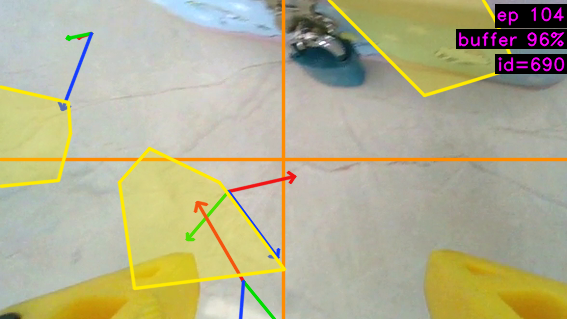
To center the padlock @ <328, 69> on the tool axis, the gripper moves 7 mm right and 31 mm up.
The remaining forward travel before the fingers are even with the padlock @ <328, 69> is 65 mm.
